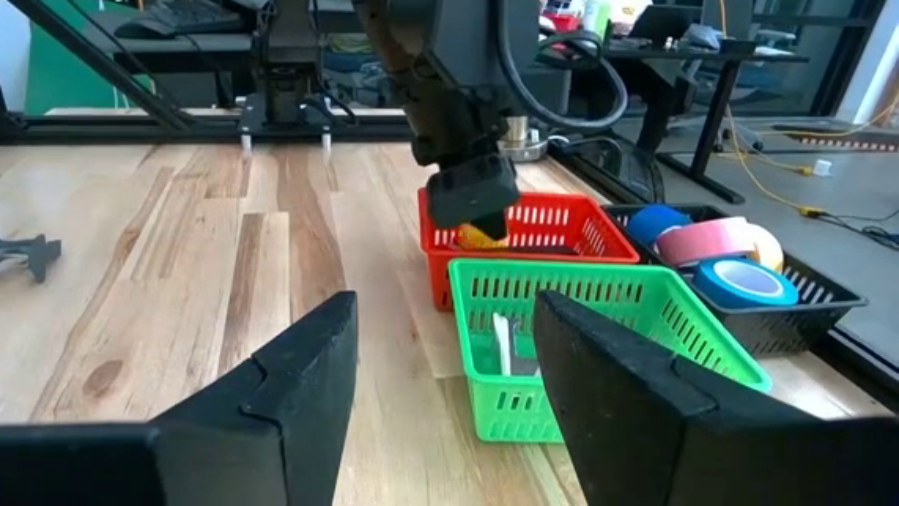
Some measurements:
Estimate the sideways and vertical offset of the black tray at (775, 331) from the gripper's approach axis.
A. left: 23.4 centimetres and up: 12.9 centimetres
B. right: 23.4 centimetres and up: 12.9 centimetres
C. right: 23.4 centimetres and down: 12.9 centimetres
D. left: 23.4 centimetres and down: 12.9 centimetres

C. right: 23.4 centimetres and down: 12.9 centimetres

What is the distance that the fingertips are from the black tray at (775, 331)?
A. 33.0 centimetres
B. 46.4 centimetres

A. 33.0 centimetres

